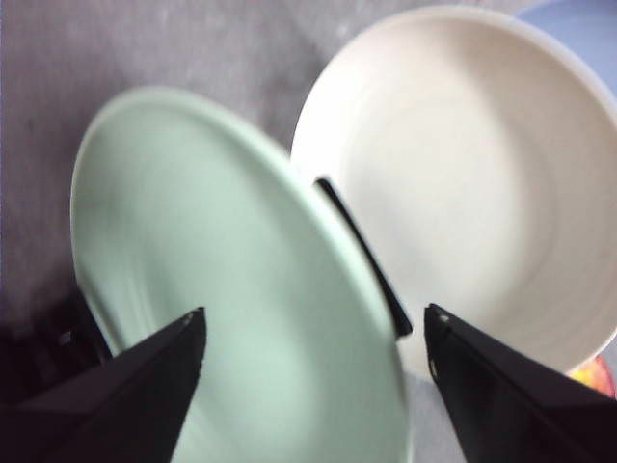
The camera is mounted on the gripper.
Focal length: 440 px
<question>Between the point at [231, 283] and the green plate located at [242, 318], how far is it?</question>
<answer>1.6 cm</answer>
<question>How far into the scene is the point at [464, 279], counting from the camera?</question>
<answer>25.2 cm</answer>
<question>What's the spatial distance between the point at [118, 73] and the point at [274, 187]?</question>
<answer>23.6 cm</answer>
